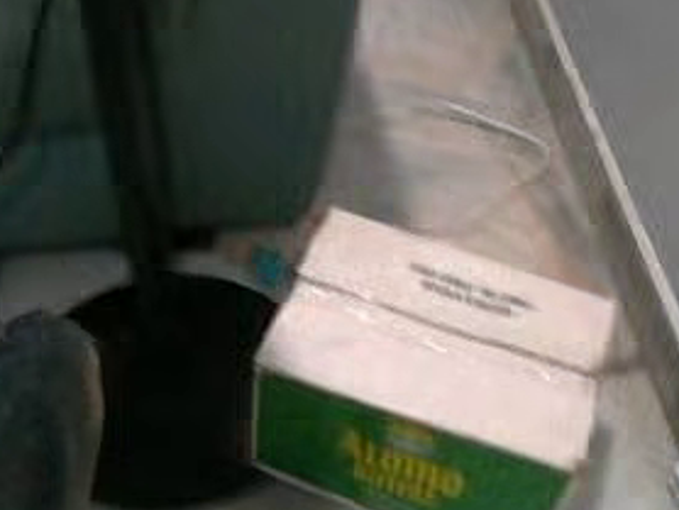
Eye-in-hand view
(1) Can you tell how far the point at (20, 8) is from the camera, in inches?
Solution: 30.6
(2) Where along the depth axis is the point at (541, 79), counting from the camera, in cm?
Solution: 131.8
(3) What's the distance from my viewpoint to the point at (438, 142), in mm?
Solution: 1247
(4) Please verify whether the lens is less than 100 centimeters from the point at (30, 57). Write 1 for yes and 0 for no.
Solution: 1
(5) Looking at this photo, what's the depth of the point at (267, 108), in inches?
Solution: 38.1
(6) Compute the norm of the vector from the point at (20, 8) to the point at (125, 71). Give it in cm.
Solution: 11.0
